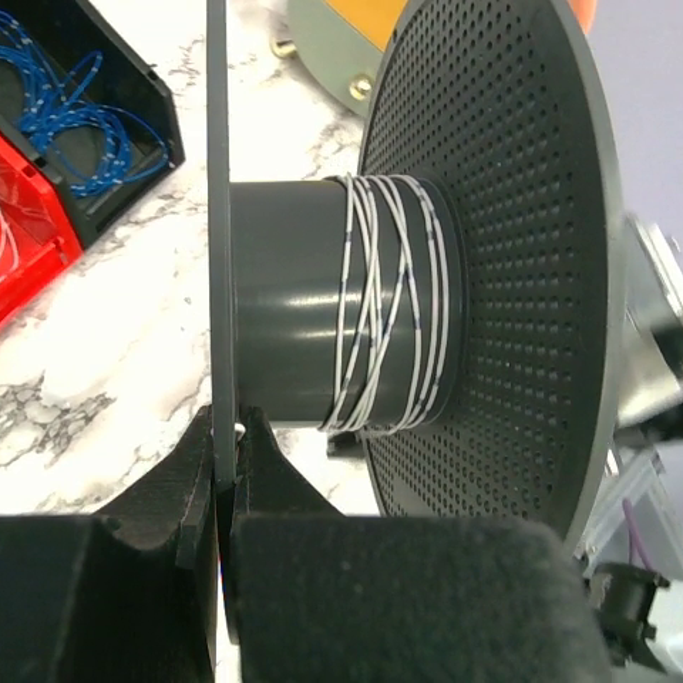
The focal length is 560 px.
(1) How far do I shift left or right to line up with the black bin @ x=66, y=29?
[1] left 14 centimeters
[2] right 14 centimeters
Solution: [1] left 14 centimeters
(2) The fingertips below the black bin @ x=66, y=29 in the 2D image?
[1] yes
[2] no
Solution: [1] yes
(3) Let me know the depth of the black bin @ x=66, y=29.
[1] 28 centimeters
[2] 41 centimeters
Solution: [2] 41 centimeters
